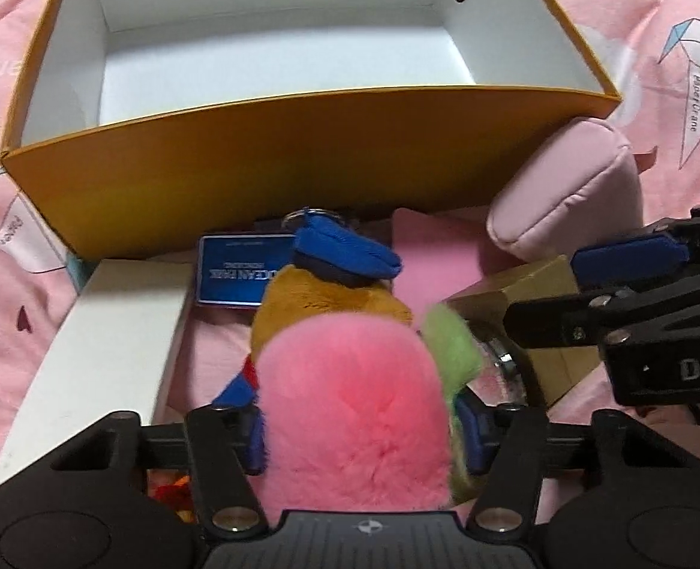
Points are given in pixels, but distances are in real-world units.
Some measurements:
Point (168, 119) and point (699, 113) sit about 13.9 inches from each other.
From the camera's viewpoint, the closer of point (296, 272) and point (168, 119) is point (168, 119).
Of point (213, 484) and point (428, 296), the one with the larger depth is point (428, 296).
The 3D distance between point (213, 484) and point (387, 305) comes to 4.2 inches.
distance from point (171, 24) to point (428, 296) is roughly 11.8 inches
